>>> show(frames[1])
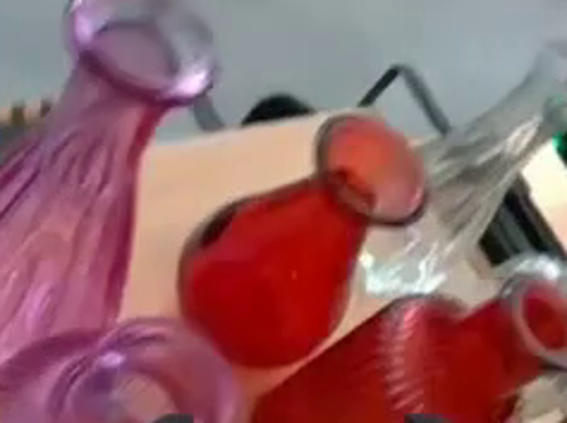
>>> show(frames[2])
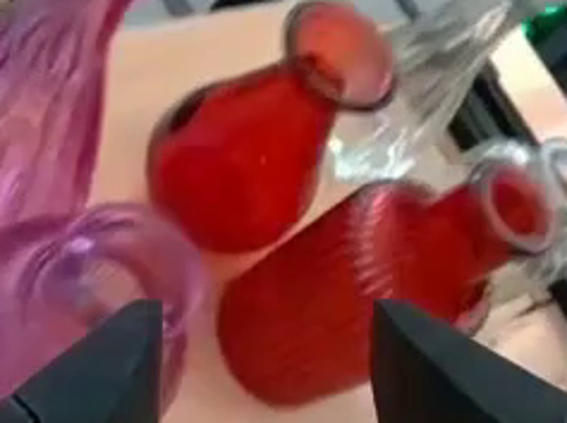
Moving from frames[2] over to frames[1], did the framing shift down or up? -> up
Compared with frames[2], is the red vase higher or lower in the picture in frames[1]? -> lower
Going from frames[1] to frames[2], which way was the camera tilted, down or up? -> down
